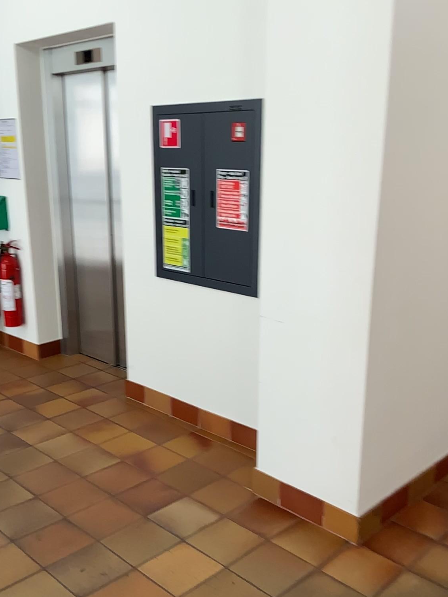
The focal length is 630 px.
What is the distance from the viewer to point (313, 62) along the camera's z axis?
2.40 m

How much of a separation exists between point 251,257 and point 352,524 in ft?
4.50

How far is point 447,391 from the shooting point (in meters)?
2.96

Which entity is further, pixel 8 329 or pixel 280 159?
pixel 8 329

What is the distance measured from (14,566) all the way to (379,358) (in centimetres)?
164

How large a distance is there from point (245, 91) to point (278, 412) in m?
1.54

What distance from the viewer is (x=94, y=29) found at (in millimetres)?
3868

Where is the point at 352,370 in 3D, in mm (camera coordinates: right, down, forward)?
(504, 284, 2479)

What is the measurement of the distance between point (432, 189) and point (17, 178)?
322cm

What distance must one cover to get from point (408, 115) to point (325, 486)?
1.53 metres

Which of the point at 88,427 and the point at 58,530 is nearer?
the point at 58,530

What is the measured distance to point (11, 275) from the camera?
15.8 ft

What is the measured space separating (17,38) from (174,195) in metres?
1.85

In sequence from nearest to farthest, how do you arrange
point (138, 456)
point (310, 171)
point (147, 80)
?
point (310, 171)
point (138, 456)
point (147, 80)

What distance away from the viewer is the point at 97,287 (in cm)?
480

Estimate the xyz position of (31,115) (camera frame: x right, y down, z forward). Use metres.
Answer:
(-1.39, -1.33, 4.60)

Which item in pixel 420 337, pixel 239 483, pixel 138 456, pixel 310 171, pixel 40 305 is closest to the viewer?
pixel 310 171

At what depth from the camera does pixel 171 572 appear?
2.41 meters

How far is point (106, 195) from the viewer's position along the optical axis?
15.0 ft

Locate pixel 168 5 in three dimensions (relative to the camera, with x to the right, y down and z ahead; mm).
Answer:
(-294, -1542, 3376)

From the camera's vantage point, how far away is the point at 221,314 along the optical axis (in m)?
3.47

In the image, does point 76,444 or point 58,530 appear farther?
point 76,444

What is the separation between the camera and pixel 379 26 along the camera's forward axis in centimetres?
219
